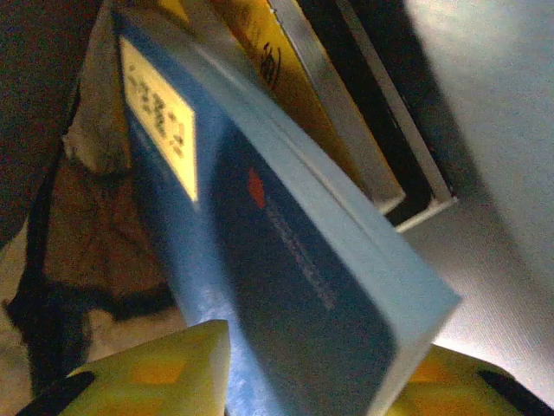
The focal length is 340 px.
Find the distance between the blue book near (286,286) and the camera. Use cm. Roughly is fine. 8cm.
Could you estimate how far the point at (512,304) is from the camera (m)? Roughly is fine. That's 0.12m.
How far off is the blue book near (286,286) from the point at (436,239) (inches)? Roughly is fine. 3in or so.
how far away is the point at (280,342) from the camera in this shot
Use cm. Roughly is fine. Close to 9cm.
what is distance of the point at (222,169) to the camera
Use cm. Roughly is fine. It's roughly 9cm from the lens.
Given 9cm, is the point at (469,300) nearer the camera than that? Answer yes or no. No
